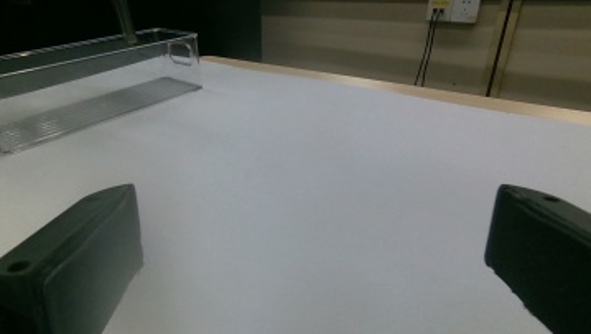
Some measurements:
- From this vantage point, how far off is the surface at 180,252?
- Roughly 0.215 m
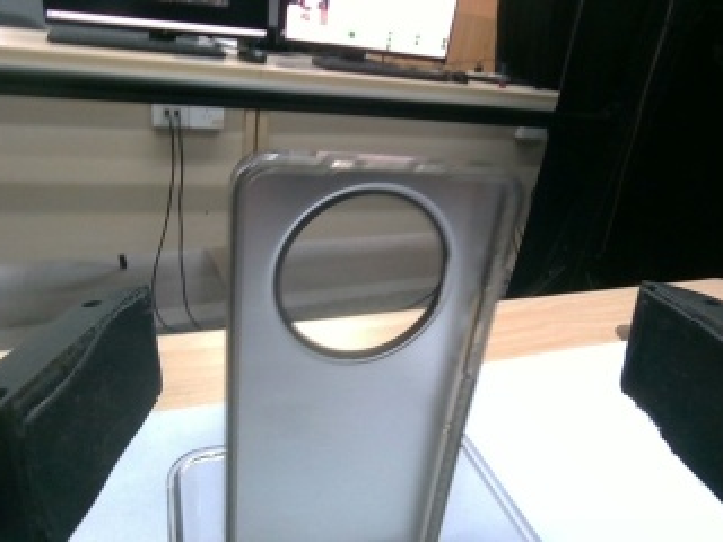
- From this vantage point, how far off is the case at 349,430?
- Roughly 0.156 m
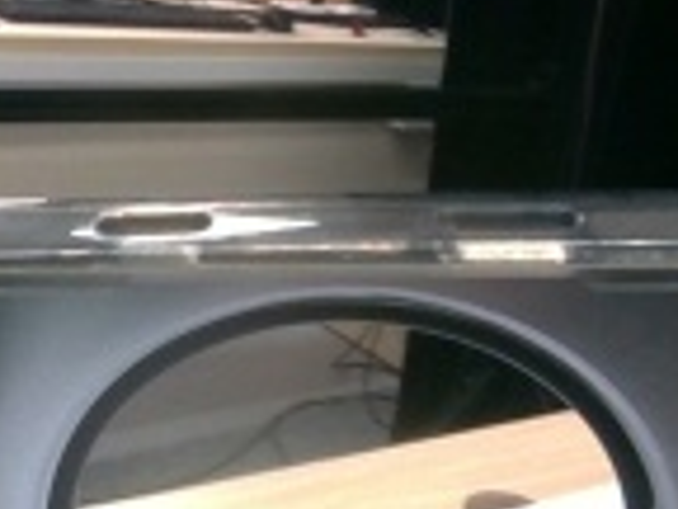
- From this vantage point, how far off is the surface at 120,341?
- Roughly 0.072 m
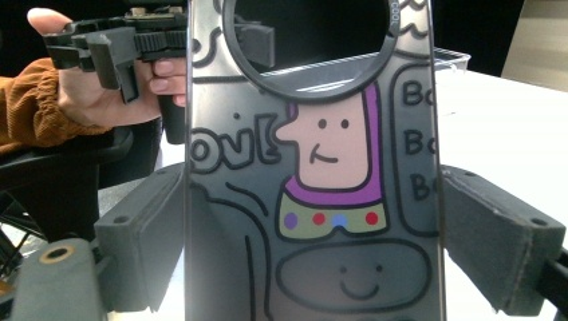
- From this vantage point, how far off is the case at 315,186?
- Roughly 0.076 m
